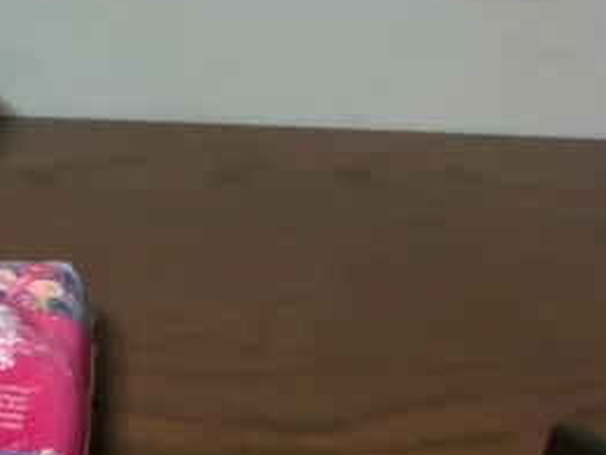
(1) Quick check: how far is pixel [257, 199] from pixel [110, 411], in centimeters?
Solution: About 21.6 centimeters
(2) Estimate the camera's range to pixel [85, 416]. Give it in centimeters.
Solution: About 26.5 centimeters
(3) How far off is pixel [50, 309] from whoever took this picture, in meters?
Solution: About 0.295 meters
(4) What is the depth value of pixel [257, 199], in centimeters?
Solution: About 51.0 centimeters
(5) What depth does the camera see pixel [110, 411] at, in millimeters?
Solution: About 326 millimeters
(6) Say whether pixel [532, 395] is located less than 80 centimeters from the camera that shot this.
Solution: Yes
